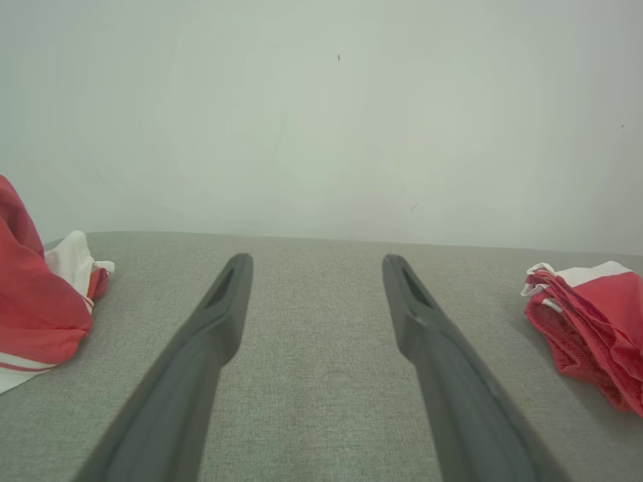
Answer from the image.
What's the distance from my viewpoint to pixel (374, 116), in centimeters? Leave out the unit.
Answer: 58.1
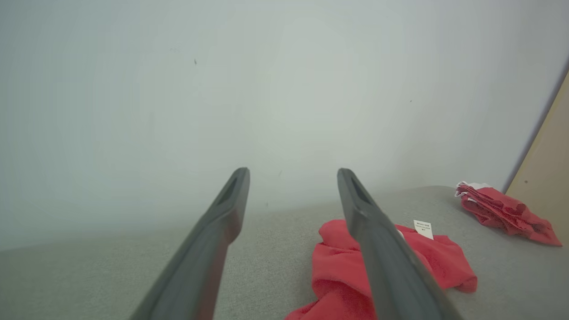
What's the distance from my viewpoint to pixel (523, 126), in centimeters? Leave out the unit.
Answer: 91.9
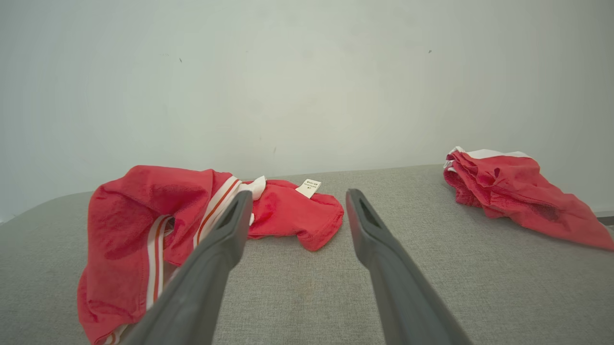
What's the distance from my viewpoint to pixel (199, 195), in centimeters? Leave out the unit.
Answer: 26.2
